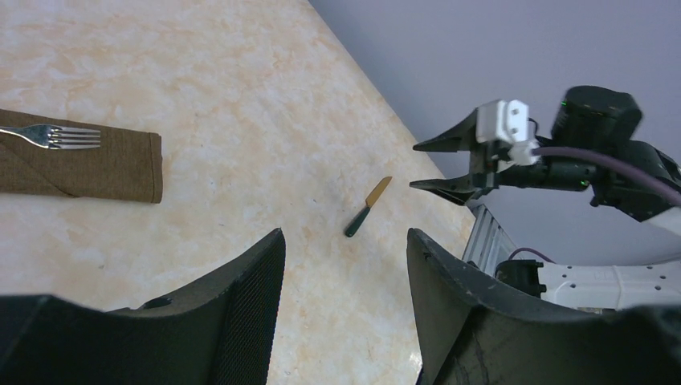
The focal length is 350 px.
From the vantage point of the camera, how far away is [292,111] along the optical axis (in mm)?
593

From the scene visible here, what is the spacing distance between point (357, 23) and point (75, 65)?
0.591m

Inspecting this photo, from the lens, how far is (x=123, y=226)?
0.356 m

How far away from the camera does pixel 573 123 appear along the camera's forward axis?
359mm

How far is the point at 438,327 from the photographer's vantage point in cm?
9.8

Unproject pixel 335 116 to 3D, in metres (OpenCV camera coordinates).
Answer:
(-0.021, -0.145, 0.663)

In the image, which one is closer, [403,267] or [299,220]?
[299,220]

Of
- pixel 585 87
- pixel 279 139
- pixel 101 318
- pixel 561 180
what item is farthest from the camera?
pixel 279 139

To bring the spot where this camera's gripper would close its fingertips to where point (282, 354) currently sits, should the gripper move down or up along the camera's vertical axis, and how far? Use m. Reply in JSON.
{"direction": "down", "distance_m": 0.172}

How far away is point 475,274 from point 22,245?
14.95 inches

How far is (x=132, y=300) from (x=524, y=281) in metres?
0.557

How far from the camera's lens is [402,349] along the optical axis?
0.527 m

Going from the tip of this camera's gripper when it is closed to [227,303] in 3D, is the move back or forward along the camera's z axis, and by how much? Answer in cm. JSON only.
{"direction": "back", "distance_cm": 7.1}

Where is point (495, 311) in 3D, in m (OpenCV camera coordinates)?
(0.027, 0.022, 0.063)

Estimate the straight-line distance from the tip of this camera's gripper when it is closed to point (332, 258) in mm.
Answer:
375

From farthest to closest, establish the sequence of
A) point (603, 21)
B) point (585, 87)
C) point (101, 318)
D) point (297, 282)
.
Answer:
point (603, 21)
point (297, 282)
point (585, 87)
point (101, 318)

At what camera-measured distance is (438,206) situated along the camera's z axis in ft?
2.503

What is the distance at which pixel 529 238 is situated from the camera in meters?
0.890

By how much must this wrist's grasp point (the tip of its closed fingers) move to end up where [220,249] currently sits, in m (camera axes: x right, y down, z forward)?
(-0.150, 0.049, 0.262)

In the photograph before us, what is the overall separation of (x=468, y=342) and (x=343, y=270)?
1.490 ft

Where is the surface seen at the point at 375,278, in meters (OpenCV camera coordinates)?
(0.046, 0.137, 0.553)

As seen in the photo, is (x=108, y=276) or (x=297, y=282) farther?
(x=297, y=282)

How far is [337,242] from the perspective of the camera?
1.755ft

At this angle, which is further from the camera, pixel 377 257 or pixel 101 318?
pixel 377 257

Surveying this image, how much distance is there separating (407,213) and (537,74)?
385mm

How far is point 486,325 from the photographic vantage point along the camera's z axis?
2.53 inches

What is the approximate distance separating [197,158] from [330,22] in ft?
1.827
